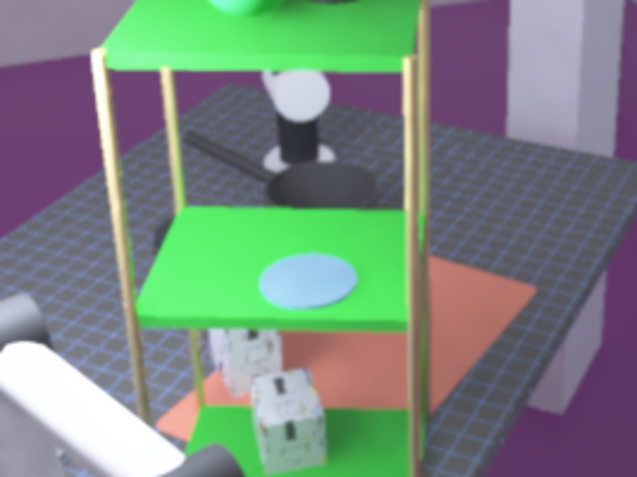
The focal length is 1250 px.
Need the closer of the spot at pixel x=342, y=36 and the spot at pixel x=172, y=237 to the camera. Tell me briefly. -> It looks like the spot at pixel x=342, y=36 is nearer.
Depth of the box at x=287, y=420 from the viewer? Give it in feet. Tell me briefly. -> Its depth is about 4.7 ft.
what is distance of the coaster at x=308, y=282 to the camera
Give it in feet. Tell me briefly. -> 4.2 ft.
